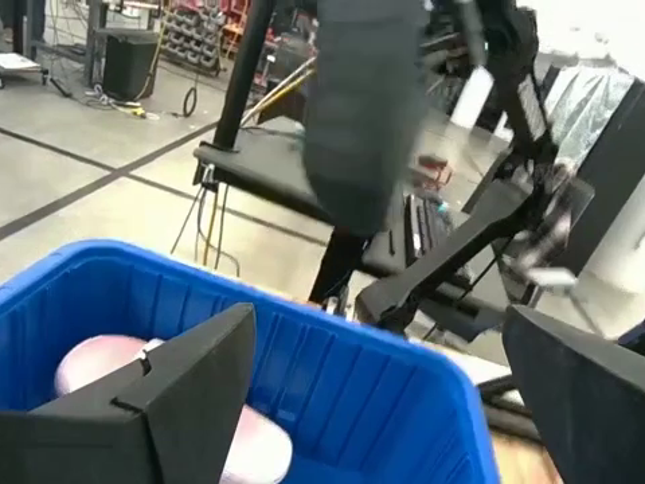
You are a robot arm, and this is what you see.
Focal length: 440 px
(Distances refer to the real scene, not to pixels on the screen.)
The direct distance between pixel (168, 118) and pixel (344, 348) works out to 4.07 meters.
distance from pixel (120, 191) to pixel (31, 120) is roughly 1.10 meters
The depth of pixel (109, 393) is 0.06 meters.
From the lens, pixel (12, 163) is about 2.60 meters away.
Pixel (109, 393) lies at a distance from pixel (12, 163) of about 3.13 meters.
